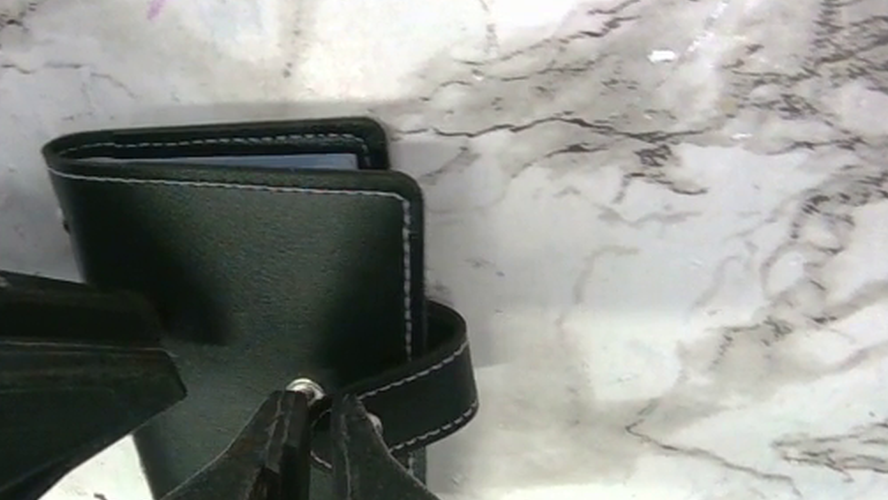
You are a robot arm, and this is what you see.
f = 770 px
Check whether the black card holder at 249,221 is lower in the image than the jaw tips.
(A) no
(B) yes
A

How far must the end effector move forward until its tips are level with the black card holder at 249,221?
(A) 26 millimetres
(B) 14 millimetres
A

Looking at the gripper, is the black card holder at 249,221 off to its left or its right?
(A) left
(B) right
A

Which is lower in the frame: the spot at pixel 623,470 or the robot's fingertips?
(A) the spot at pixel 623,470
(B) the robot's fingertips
A

